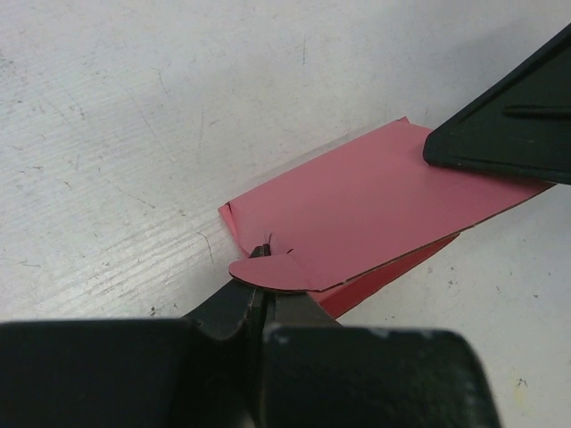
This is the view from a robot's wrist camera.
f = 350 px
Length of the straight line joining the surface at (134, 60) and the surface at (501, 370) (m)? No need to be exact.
Somewhere around 0.31 m.
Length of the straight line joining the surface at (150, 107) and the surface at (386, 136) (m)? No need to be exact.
Somewhere around 0.14 m.
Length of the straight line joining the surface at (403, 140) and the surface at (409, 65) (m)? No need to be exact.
Somewhere around 0.11 m.
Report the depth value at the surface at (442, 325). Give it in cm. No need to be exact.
Roughly 23 cm from the viewpoint.
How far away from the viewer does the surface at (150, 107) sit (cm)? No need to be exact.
It's about 21 cm away.
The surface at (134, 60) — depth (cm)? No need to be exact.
Roughly 21 cm.
